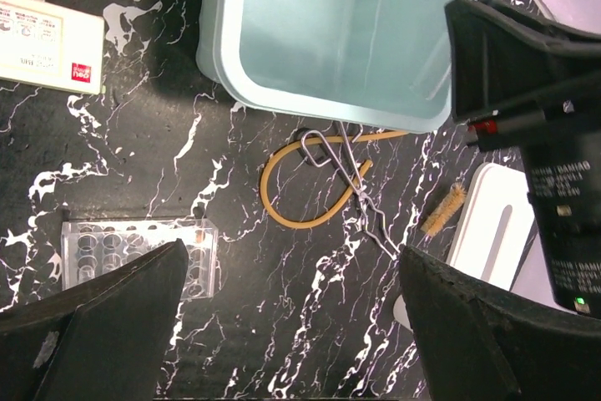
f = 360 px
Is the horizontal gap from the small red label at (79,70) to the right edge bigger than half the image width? yes
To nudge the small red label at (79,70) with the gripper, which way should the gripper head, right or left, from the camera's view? left
